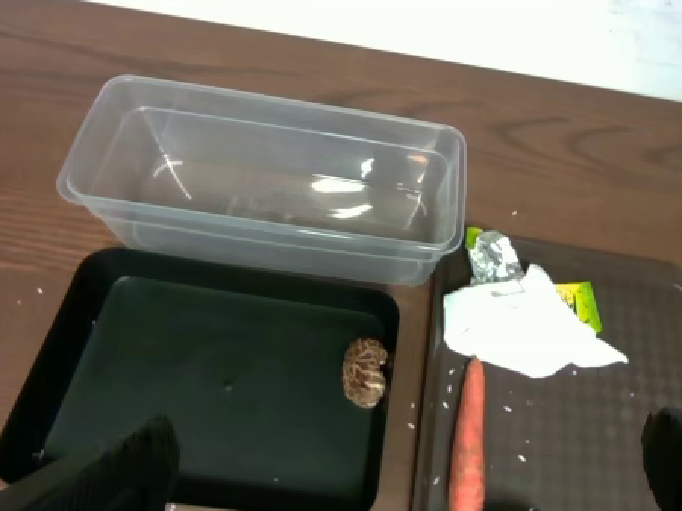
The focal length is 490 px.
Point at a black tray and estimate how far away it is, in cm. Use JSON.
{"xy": [205, 343], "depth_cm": 42.9}
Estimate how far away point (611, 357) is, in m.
0.46
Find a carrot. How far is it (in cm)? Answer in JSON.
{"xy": [467, 442], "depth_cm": 40.1}
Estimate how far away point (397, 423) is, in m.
0.42
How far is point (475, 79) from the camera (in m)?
0.62
